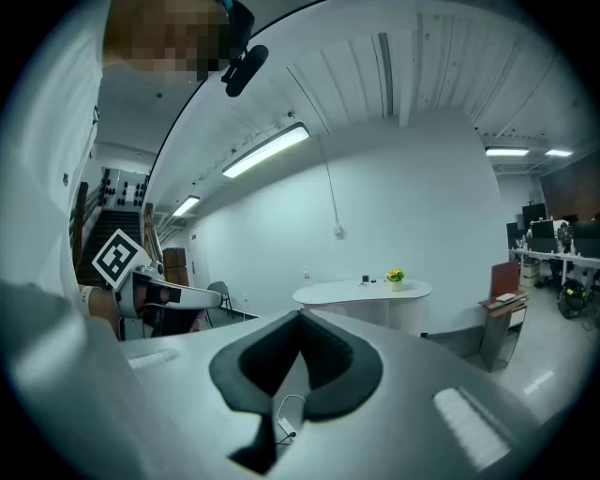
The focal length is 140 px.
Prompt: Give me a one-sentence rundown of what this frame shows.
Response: A fisheye wrist view of an indoor workspace, with dark gripper jaws over a grey surface, a person at the left with a tagged device, and a curved white table against a pale wall.

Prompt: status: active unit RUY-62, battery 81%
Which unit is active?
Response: RUY-62

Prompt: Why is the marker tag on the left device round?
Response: It isn't round; the black-and-white marker tag is square.

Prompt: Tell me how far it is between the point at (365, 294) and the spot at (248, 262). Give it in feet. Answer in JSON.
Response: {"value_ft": 5.8}

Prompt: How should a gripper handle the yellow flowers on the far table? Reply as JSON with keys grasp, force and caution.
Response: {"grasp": "hold the pot or base, not the blooms", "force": "light", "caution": "keep it upright and move slowly"}

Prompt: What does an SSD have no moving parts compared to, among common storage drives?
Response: A hard disk drive

